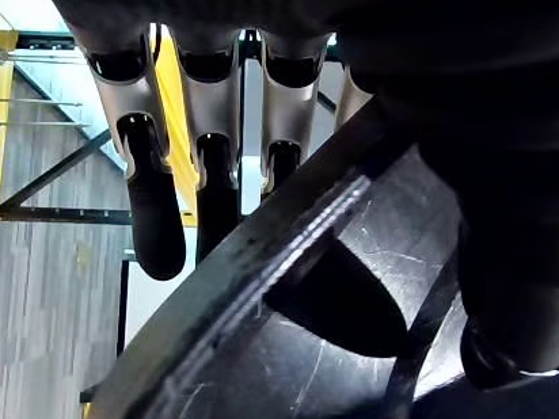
1. please estimate depth for the point at x=98, y=2
(in inches) Reply in plain English.
The z-distance from the camera to the point at x=98, y=2 is 3.4 inches.
2. Estimate the distance between the camera and the point at x=305, y=34. (in inches) Reply in plain English.
From the viewpoint of this photo, the point at x=305, y=34 is 3.7 inches away.
3. Can you tell how far the point at x=148, y=102 is from the camera? (in inches) Reply in plain English.
The point at x=148, y=102 appears at a camera distance of 5.1 inches.
4. Estimate the distance between the camera and the point at x=354, y=220. (in inches) Reply in plain English.
The distance between the camera and the point at x=354, y=220 comes out to 3.8 inches.
5. Please give distance of the point at x=354, y=220 from the point at x=117, y=407. (in inches) Reply in plain English.
The Euclidean distance from the point at x=354, y=220 to the point at x=117, y=407 measures 2.6 inches.
6. Distance, the point at x=291, y=255 to the point at x=334, y=183? (in inches) Reply in plain English.
Between the point at x=291, y=255 and the point at x=334, y=183, the distance is 0.7 inches.
7. Give the depth of the point at x=291, y=255 relative to the camera. (in inches) Reply in plain English.
In this image, the depth of the point at x=291, y=255 is roughly 3.4 inches.
